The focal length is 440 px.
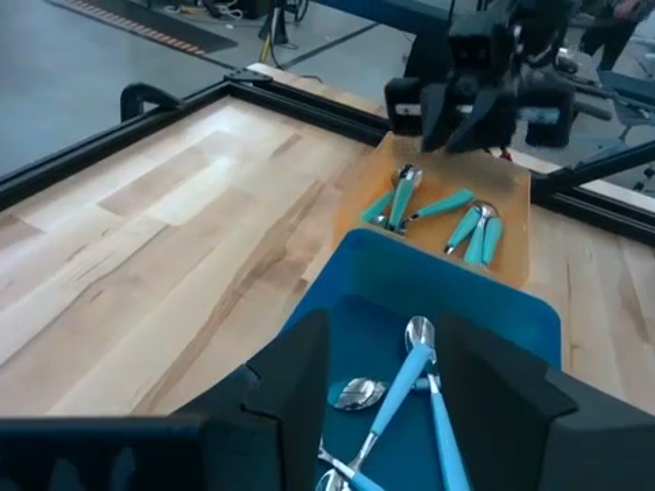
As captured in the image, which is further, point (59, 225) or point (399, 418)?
point (59, 225)

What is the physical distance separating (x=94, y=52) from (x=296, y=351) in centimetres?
348.9

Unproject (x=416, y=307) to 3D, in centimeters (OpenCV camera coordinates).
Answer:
(8.1, 5.6, 39.7)

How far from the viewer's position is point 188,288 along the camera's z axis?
383mm

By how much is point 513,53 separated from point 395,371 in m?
0.33

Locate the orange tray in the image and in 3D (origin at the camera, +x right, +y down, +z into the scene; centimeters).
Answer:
(519, 224), at (22.4, -2.5, 50.8)

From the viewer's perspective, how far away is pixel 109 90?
258.8 cm

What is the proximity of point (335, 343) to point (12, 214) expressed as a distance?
317mm

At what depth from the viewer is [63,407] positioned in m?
0.29

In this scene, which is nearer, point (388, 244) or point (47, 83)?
point (388, 244)

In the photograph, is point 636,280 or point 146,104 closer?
point 636,280

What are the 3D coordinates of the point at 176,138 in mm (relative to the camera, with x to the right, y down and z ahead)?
(-193, -137, 574)

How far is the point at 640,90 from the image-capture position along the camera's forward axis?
10.325 feet

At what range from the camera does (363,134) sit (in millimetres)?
675

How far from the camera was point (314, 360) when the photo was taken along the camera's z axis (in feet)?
0.26

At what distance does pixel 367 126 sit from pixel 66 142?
190.3cm

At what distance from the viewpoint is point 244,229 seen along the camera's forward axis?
45.8 cm

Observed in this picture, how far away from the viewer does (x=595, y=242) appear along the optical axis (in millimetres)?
581
